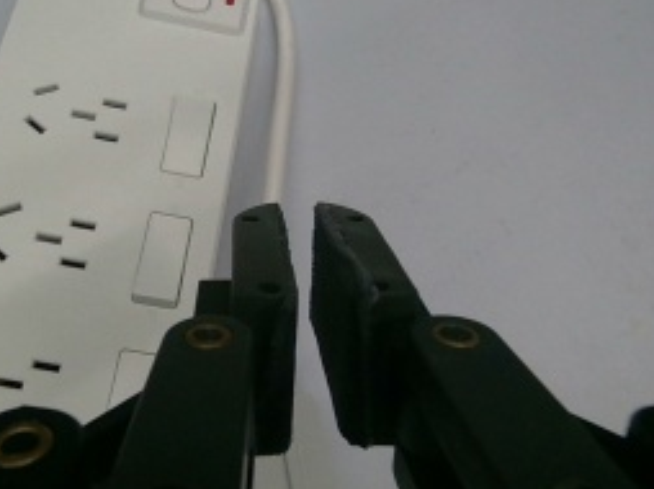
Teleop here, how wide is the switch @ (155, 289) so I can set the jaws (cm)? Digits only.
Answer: 1.2
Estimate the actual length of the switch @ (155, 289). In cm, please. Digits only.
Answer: 2.8
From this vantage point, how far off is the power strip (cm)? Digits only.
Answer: 17.0
